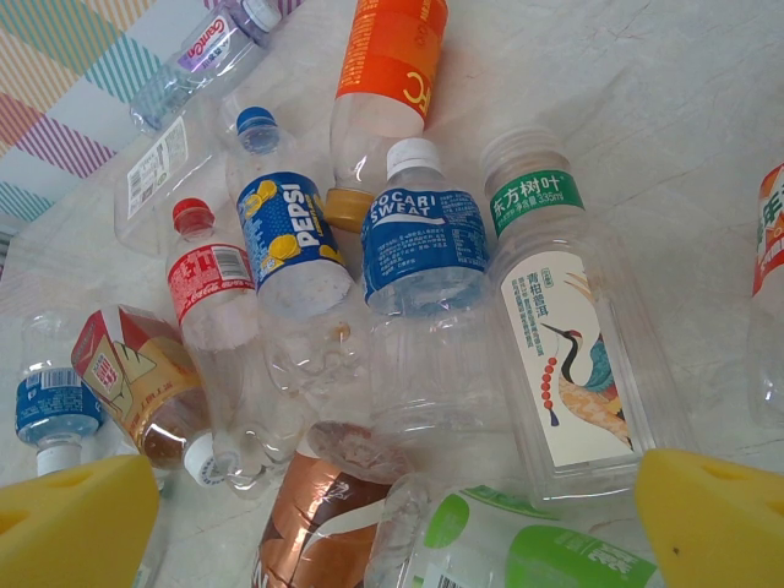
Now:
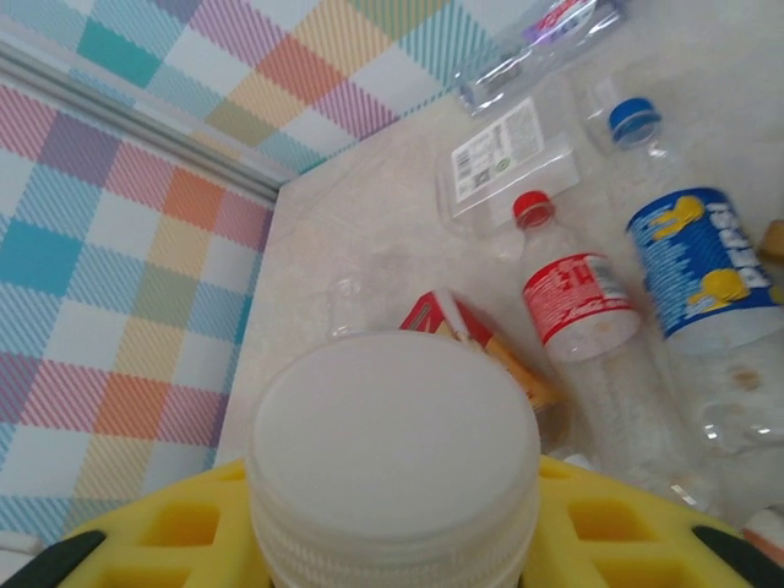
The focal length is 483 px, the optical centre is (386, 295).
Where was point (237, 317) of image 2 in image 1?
out of view
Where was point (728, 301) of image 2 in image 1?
[284, 260]
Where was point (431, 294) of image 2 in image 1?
[99, 312]
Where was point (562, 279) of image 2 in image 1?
[188, 269]
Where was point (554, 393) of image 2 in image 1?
[193, 379]
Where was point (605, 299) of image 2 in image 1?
[222, 281]
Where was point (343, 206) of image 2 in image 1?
[66, 247]
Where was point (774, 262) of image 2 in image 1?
[337, 227]
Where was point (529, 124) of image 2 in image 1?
[181, 139]
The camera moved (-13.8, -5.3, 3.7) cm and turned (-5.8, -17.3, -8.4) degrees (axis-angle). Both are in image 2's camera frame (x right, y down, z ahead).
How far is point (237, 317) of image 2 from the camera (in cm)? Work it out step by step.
Same point in image 1: out of view, so can't triangulate
Depth by eye ≈ 83.9 cm
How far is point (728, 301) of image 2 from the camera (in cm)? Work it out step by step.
Same point in image 1: (284, 260)
Lens distortion: small
Without the rotation = (284, 260) rotated by (5.8, 17.3, 8.4) degrees = (440, 207)
Disparity in x = 440 - 728 = -288 px
Pixels from centre = 440 - 386 = 54 px
Depth = (focal length × move right - pixels from centre × move ahead) / disparity = (483 × (-13.8) - 54 × 3.7) / (-288) = (-6665.4 - 199.8) / (-288) = -6865.2 / (-288) = 23.8 cm
